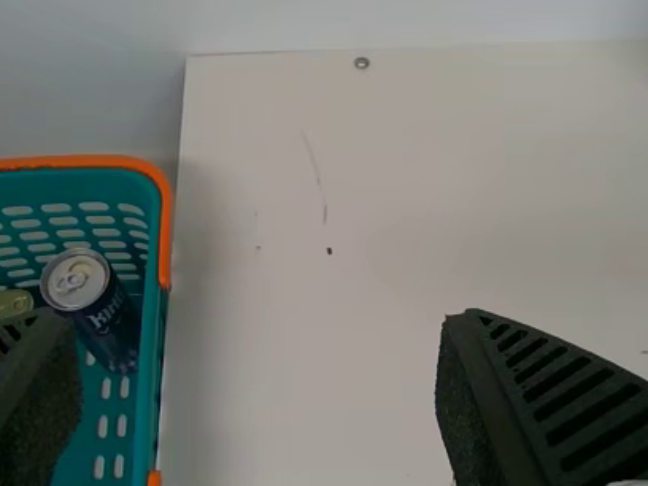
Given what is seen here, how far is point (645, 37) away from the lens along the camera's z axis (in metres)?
0.621

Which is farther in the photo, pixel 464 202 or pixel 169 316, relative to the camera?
pixel 464 202

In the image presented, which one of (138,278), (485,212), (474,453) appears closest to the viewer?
(474,453)

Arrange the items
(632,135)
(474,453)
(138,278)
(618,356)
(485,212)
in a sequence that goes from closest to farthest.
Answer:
(474,453) → (618,356) → (485,212) → (632,135) → (138,278)

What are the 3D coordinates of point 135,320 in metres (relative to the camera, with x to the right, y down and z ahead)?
(-0.168, 0.069, 0.545)

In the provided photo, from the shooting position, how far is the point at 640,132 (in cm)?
56.6

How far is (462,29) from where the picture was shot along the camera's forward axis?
0.604 m

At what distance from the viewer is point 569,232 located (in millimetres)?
516

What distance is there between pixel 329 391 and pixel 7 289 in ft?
1.182

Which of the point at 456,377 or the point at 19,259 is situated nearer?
the point at 456,377

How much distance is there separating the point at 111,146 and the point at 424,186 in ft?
1.258

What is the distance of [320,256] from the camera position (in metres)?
0.505

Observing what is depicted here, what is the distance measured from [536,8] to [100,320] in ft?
1.566

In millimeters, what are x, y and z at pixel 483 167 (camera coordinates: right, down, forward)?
(139, -65, 547)

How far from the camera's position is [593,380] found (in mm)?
95

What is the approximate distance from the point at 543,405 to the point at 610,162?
51.7 cm

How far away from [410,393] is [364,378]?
0.114 ft

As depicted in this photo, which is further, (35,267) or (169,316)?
(35,267)

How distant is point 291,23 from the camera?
1.923 ft

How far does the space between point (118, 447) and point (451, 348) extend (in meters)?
0.531

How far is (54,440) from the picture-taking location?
4.14 inches

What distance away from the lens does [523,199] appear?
0.532 m

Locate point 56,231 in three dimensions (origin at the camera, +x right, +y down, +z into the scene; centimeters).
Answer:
(-24.7, -1.1, 56.2)
